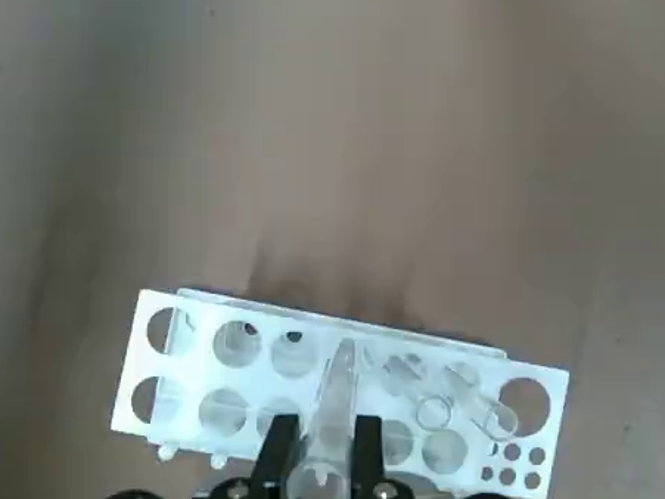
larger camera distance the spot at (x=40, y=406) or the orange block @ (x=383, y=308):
Not in frame.
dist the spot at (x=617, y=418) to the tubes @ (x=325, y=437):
310 millimeters.
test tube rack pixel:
(x=187, y=372)
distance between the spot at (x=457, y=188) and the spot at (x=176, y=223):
189 millimeters.
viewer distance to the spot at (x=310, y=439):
166 millimeters.
